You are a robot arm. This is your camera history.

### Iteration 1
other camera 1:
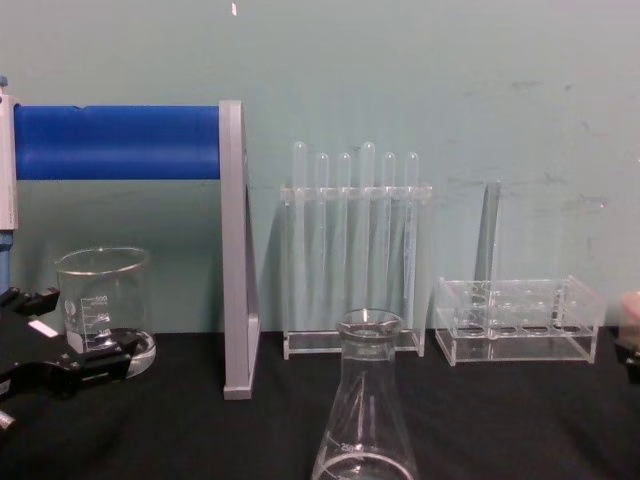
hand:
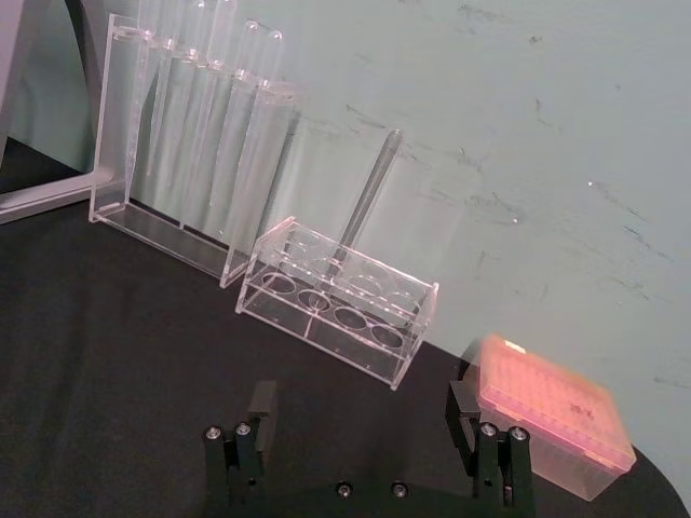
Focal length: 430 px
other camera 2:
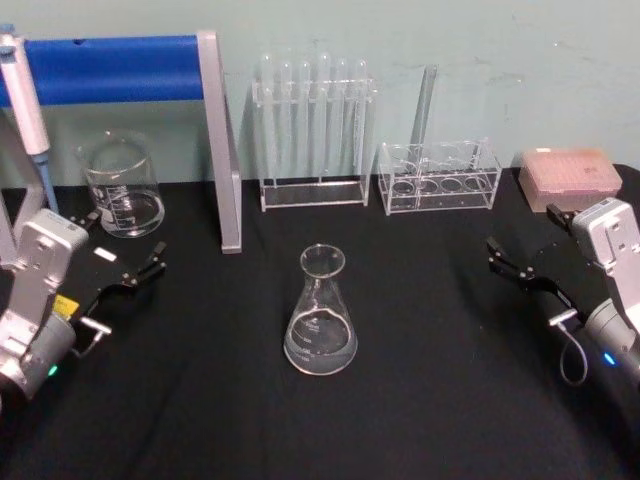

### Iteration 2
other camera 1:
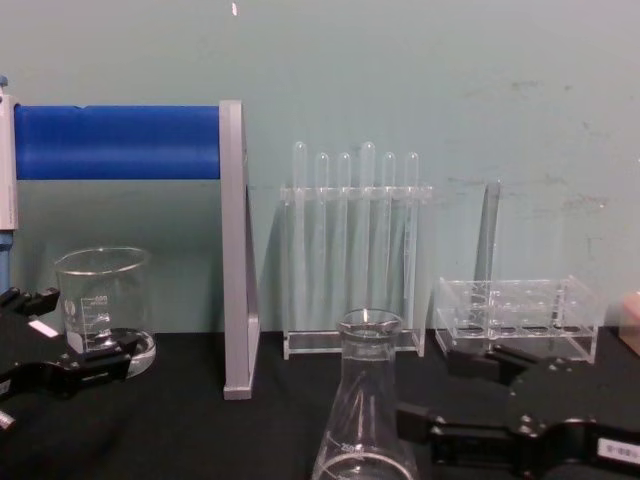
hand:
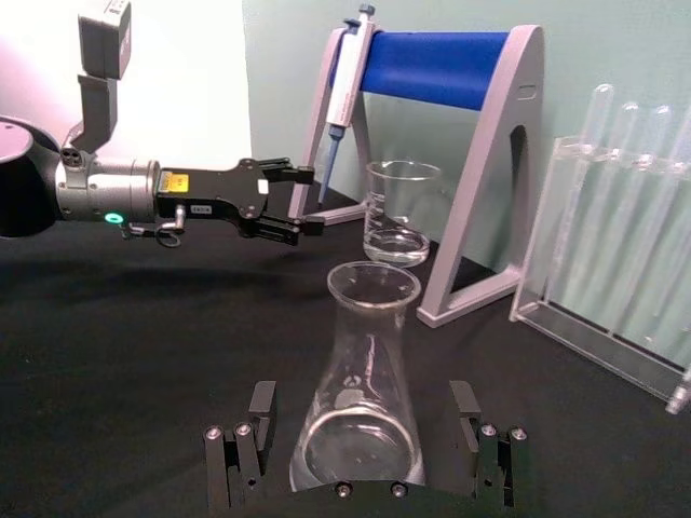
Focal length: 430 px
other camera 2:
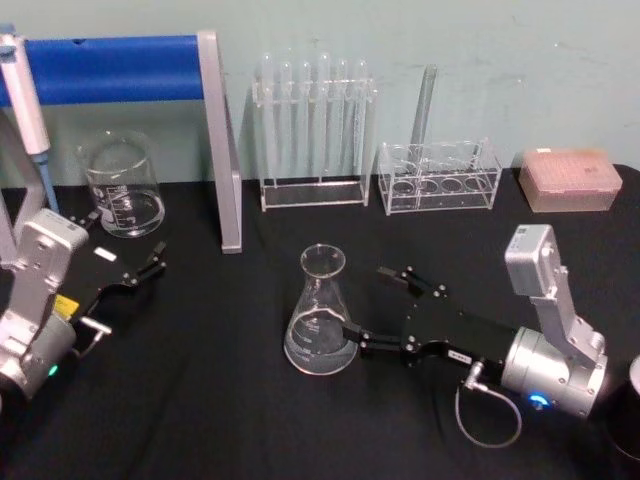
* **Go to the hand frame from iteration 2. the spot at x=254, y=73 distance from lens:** 99.0 centimetres
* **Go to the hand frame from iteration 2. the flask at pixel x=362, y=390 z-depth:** 20.5 centimetres
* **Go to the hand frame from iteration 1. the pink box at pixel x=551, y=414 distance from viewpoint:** 31.7 centimetres
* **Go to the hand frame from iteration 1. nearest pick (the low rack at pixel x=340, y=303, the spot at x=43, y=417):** The spot at x=43, y=417
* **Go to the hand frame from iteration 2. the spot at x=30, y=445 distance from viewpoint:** 28.3 centimetres
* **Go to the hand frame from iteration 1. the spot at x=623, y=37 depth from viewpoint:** 30.4 centimetres
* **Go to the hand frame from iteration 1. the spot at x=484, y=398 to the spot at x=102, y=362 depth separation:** 4.3 centimetres
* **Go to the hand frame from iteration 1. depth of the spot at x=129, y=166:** 41.7 centimetres
